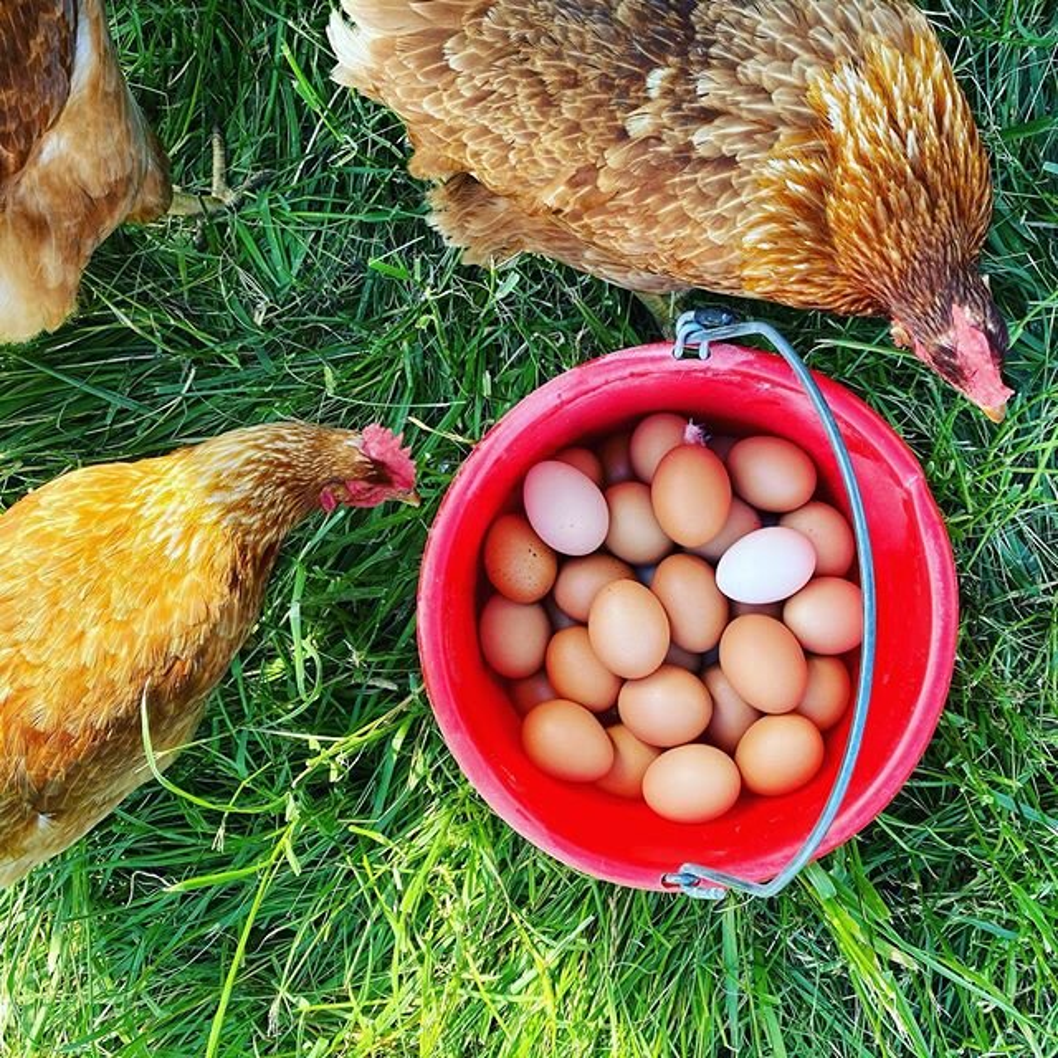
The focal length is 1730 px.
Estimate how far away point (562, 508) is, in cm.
95.0
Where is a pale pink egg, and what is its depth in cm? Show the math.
Location: (566, 508)
Opposite edges: (534, 467), (595, 548)
Apparent span = sqrt((595 - 534)^2 + (548 - 467)^2) = 101 px
Physical span ≈ 5.6 cm
Depth = focal length * physical span / apparent span = 1730 * 5.6 / 101 = 95.9 cm
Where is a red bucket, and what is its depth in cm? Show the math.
Location: (721, 409)
Opposite edges: (458, 761), (919, 468)
Apparent span = sqrt((919 - 458)^2 + (761 - 468)^2) = 546 px
Physical span ≈ 29.2 cm
Depth = focal length * physical span / apparent span = 1730 * 29.2 / 546 = 92.5 cm
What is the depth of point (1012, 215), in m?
1.026
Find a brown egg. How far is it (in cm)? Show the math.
Location: (691, 495)
Opposite edges: (688, 445), (693, 546)
Apparent span = sqrt((693 - 688)^2 + (546 - 445)^2) = 101 px
Physical span ≈ 5.5 cm
Depth = focal length * physical span / apparent span = 1730 * 5.5 / 101 = 94.2 cm
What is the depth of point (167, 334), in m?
1.058
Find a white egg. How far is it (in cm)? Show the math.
Location: (766, 566)
Opposite edges: (716, 582), (814, 549)
Apparent span = sqrt((814 - 716)^2 + (582 - 549)^2) = 103 px
Physical span ≈ 5.6 cm
Depth = focal length * physical span / apparent span = 1730 * 5.6 / 103 = 94.1 cm
